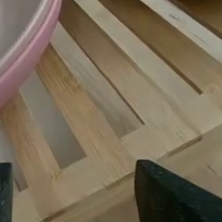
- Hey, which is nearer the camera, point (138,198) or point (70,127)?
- Point (138,198).
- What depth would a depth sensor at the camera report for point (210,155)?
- About 15.6 cm.
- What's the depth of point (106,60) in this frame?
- About 17.8 cm.
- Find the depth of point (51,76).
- About 17.8 cm.
